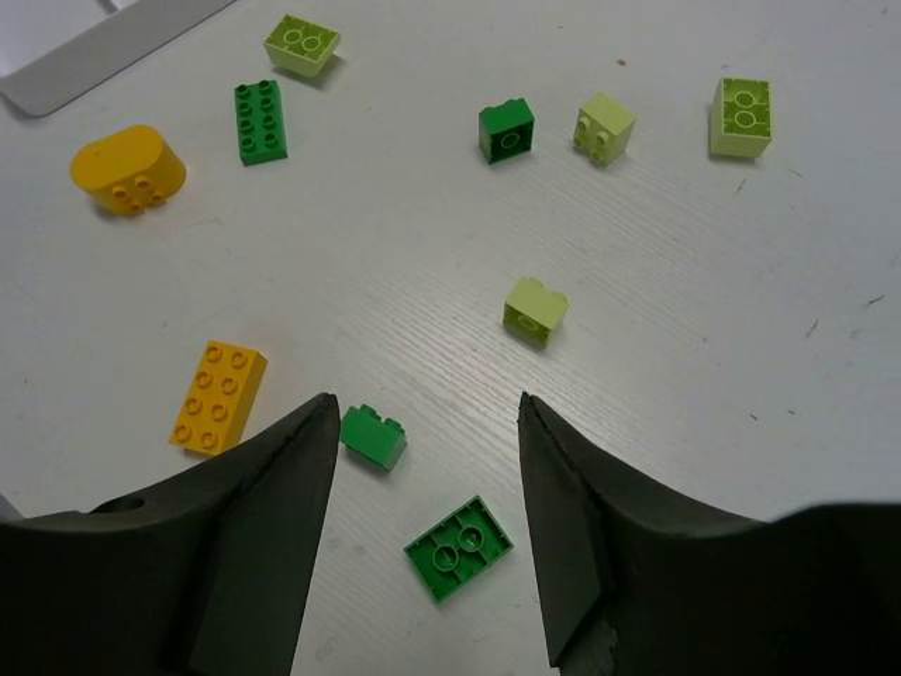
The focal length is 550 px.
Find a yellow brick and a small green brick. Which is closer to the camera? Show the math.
Yellow brick: pixel (220, 397), depth ≈ 31.6 cm
Small green brick: pixel (508, 123), depth ≈ 35.2 cm
Depths: 31.6 < 35.2
Closer to the camera: yellow brick
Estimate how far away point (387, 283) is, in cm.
35.4
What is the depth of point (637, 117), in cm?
38.5
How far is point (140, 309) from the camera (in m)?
0.358
